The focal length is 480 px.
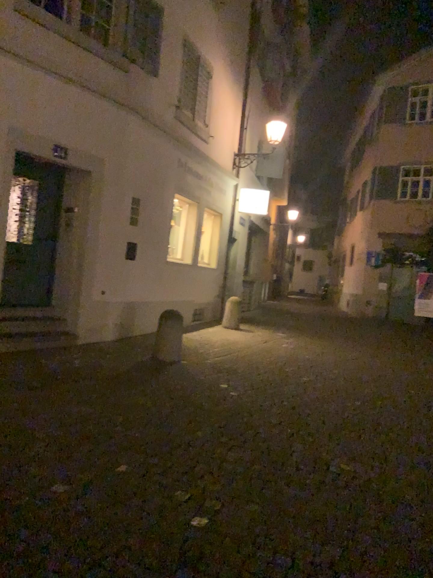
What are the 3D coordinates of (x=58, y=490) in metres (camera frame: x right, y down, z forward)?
(-0.93, 1.22, 2.85)

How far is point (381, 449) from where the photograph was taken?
14.1 ft

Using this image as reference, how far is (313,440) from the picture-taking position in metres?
4.33

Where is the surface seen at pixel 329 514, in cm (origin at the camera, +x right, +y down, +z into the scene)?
(72, 147, 305)

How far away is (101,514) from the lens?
8.78 feet

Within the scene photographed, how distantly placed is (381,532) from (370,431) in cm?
189

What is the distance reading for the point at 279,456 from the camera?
3875mm

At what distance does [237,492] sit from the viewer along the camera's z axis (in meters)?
3.17

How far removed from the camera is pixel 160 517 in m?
2.75

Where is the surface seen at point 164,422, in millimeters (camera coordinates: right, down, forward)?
(-446, 1217, 4219)

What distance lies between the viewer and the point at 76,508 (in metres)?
2.71

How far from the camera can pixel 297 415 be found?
4.94m

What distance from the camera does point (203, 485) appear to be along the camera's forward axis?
3.19m

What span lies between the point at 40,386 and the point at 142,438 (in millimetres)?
1417
